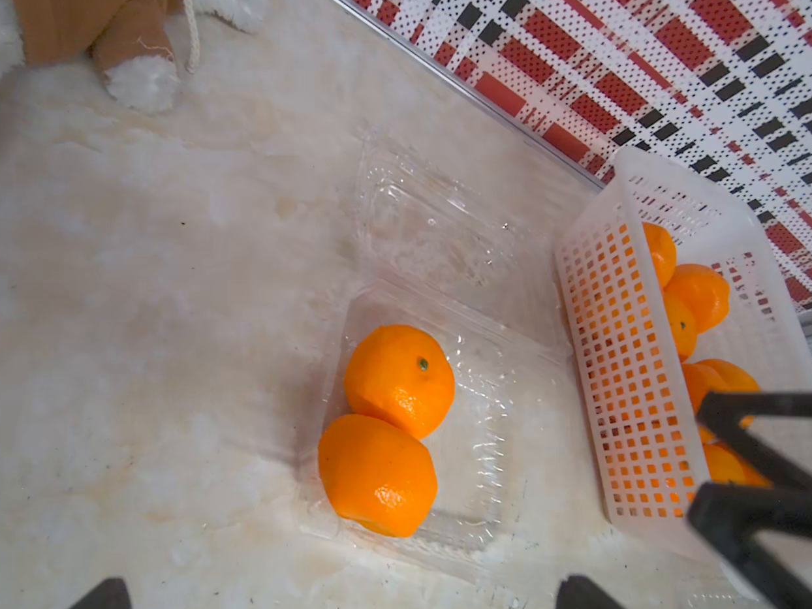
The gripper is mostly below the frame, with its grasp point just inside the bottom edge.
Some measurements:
**The gripper must shift which way to line up with the white basket at (651, 460), left or right?**
right

**I'd like the distance from the camera to the white basket at (651, 460). Measure in centimetres.**
34.5 centimeters

**Is the container at (450, 262) less than 80 centimeters away from the gripper tips or not? Yes or no?**
yes

**Is the target, the orange at (376, 470), left or right of where the fingers are?**
right

**find the forward offset of the orange at (376, 470) from the fingertips along the tool axis
Measure in centimetres.**
12.9 centimeters

